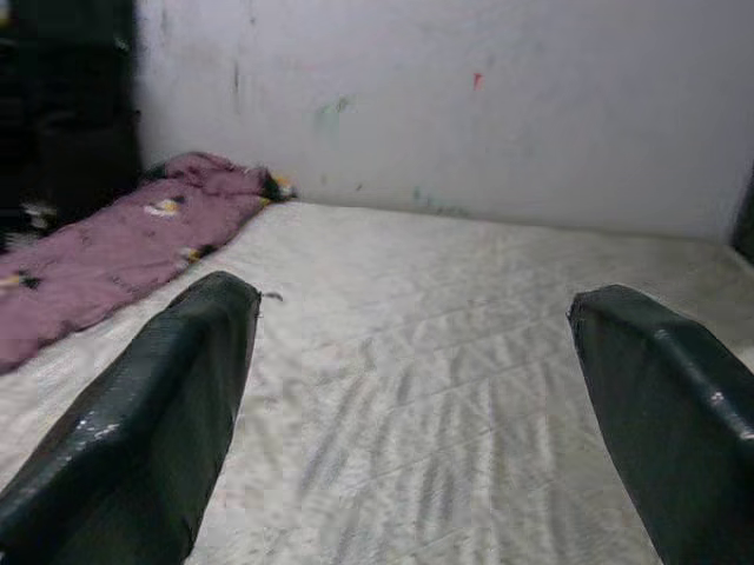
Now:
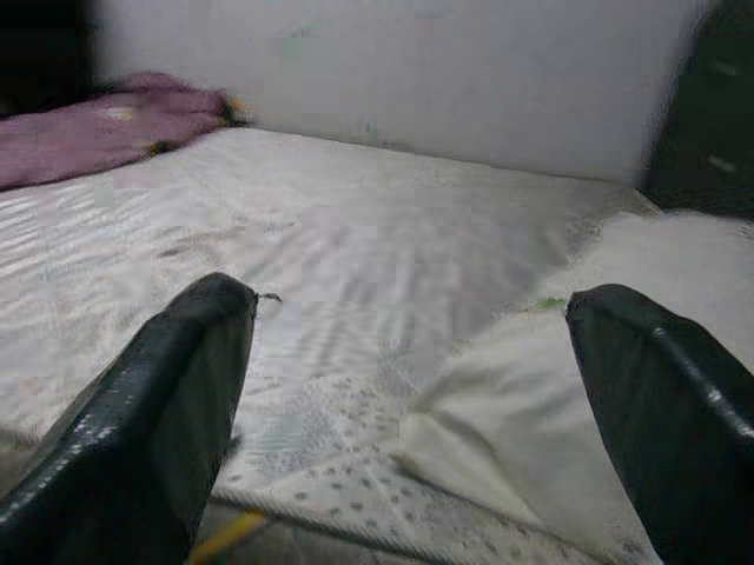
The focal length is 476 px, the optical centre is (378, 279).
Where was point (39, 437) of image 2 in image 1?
out of view
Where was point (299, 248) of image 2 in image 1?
[362, 411]
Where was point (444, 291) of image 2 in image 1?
[539, 476]
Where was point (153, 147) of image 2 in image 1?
[197, 253]
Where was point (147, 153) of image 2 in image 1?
[191, 262]
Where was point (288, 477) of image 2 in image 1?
out of view
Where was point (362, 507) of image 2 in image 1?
out of view
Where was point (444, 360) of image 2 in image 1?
out of view
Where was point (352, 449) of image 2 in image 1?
out of view
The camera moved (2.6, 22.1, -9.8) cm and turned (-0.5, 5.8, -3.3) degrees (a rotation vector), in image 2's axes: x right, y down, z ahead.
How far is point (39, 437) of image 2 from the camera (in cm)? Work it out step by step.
Same point in image 1: out of view, so can't triangulate
Depth ~ 37.6 cm
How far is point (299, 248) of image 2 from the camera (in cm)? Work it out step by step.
Same point in image 1: (362, 411)
Lens distortion: small
Without the rotation = (362, 411) rotated by (0.5, -5.8, 3.3) degrees = (306, 405)
Parallax in y = 405 - 248 = 157 px
Pixels from centre = 405 - 279 = 126 px
Depth = (focal length * move down - pixels from centre * move ahead) / parallax = (476 * 22.1 - 126 * (-9.8)) / 157 = (10519.6 - (-1234.8)) / 157 = 11754.4 / 157 = 74.9 cm
